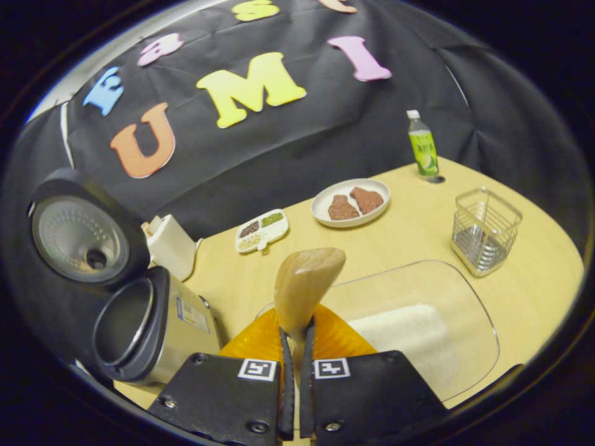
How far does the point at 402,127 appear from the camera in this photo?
2.017ft

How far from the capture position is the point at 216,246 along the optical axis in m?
0.59

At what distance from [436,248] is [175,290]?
0.41 meters

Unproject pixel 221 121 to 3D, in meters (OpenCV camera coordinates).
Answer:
(-0.270, -0.415, 0.586)

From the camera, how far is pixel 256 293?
36.1 centimetres

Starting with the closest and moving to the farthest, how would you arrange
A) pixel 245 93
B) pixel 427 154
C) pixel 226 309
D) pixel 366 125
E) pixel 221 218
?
pixel 226 309
pixel 427 154
pixel 245 93
pixel 366 125
pixel 221 218

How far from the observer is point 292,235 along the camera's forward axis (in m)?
0.49

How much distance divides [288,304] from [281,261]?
13.24 inches

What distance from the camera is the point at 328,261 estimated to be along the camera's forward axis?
0.09 m

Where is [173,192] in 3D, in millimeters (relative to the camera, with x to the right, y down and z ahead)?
(-493, -139, 672)

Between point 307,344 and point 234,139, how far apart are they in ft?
2.35

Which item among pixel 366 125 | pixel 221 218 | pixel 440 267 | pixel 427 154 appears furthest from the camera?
pixel 221 218

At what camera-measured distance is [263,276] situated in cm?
39.8

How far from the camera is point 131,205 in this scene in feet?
2.04

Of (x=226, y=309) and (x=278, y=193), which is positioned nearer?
(x=226, y=309)

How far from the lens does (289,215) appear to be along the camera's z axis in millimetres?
585

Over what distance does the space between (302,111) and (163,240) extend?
0.64m

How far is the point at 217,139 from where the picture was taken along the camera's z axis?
0.62 m

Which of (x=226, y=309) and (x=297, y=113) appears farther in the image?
(x=297, y=113)

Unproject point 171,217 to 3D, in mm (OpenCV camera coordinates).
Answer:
(-395, -21, 530)

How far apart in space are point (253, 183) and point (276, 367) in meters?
0.71

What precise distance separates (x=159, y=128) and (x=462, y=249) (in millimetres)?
966

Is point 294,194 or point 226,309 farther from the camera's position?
point 294,194
